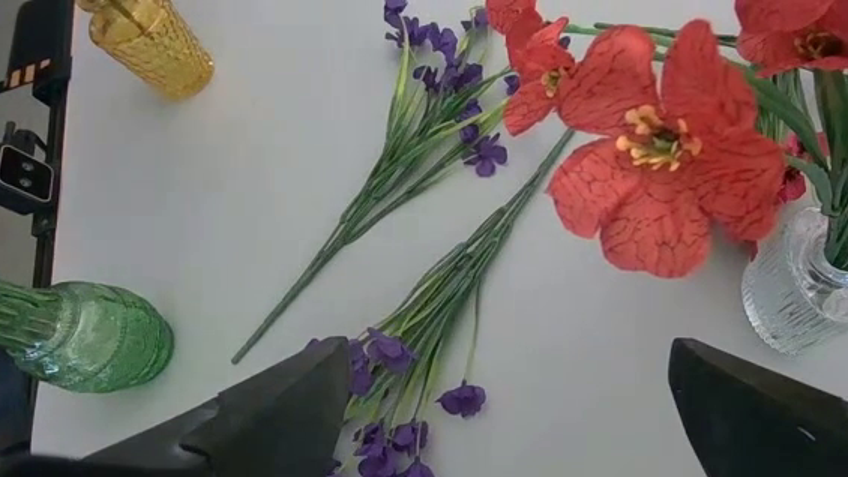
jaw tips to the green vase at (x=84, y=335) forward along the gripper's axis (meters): 0.173
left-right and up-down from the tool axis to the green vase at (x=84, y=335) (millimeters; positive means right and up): [-253, -87]
